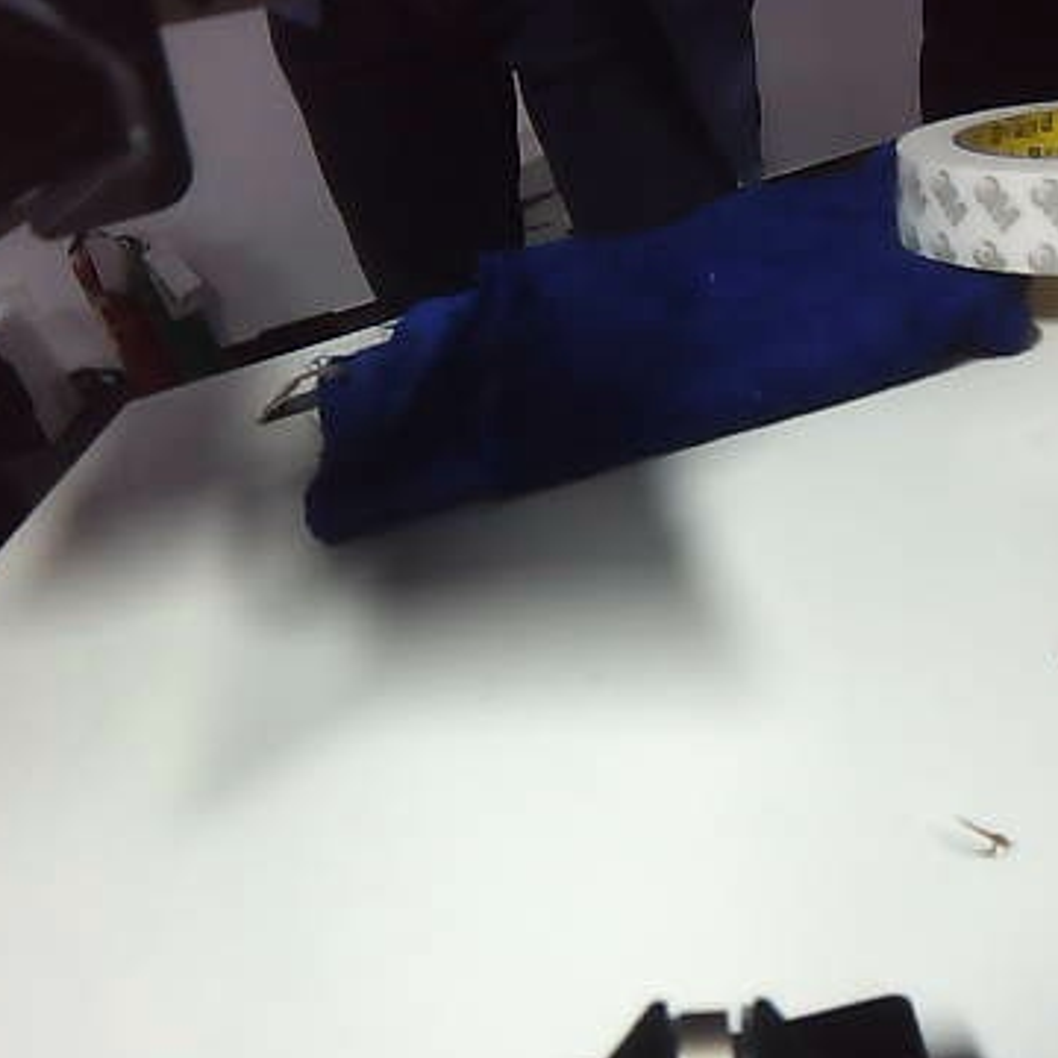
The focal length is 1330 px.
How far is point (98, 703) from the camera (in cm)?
33.2
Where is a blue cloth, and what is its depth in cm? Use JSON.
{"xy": [592, 357], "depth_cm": 38.6}
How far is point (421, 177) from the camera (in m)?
0.85
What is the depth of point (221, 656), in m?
0.33
